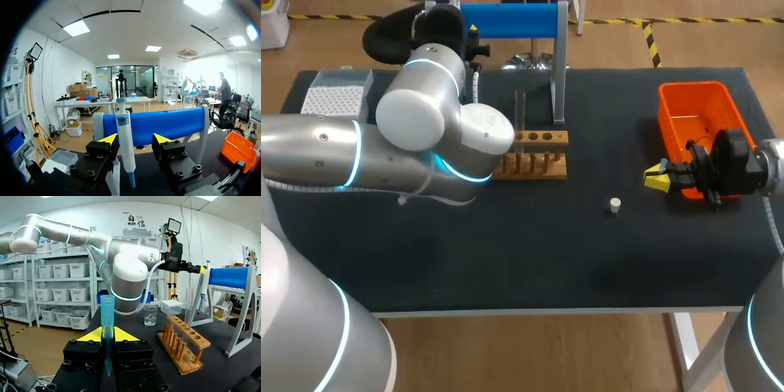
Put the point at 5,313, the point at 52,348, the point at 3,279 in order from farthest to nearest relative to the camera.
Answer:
1. the point at 5,313
2. the point at 3,279
3. the point at 52,348

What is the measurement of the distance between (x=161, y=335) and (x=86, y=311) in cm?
197.0

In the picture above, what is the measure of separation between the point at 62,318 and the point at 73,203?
2.436 meters

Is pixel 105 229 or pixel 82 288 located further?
pixel 105 229

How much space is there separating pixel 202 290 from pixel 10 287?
3440 mm

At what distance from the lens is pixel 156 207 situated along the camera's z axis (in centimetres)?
238.9

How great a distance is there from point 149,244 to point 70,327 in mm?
2042

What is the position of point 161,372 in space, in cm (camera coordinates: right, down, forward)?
(9.0, 20.7, 28.9)

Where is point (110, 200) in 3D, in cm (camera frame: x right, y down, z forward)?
(-35.6, -199.5, 220.5)

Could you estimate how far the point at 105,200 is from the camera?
218.3 cm

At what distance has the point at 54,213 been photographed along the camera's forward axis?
2.149 meters

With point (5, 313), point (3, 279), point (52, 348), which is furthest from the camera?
point (5, 313)

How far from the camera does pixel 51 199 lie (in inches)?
67.61

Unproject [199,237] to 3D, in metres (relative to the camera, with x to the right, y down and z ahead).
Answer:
(1.745, -1.293, 2.605)

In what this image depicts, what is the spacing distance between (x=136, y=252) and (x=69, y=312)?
2.125 meters

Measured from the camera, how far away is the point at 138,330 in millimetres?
568

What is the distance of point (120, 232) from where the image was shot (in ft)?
7.863

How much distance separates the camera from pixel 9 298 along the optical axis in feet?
6.257

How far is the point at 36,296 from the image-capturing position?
1939 millimetres

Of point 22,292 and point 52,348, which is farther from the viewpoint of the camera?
point 22,292

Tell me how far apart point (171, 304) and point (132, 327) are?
304 millimetres

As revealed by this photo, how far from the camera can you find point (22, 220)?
6.639 ft
